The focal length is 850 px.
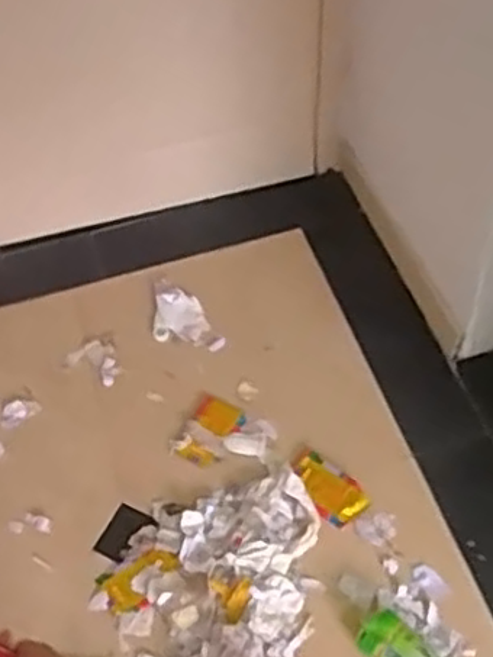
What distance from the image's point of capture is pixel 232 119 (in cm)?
168.1

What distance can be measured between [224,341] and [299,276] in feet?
0.66

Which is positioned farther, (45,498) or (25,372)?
(25,372)

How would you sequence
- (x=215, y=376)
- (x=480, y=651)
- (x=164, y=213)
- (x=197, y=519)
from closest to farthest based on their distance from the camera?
1. (x=480, y=651)
2. (x=197, y=519)
3. (x=215, y=376)
4. (x=164, y=213)

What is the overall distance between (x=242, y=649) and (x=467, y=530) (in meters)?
0.40

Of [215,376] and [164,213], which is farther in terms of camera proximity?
[164,213]

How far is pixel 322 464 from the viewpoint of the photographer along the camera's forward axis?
1.44 metres

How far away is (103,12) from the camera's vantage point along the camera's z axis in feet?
5.11

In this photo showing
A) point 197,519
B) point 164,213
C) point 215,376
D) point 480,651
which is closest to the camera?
point 480,651

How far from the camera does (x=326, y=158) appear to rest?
1792mm

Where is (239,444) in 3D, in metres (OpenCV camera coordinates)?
(-0.013, 0.200, 1.477)

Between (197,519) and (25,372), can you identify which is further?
(25,372)

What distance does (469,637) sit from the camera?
1268 mm

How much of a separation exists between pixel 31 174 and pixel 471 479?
101.4 cm

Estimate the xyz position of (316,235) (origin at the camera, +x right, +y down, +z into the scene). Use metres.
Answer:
(0.140, -0.187, 1.735)

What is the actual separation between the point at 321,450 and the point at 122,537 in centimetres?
36.3

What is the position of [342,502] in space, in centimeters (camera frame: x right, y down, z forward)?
(15.3, 27.9, 138.8)

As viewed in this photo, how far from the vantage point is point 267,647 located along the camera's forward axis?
1252 millimetres

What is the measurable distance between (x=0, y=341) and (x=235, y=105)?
2.139ft

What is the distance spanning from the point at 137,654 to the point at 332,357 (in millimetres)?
623

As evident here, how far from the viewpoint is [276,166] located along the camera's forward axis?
5.787ft

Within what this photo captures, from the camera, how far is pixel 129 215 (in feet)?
5.81

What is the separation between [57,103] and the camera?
64.96 inches
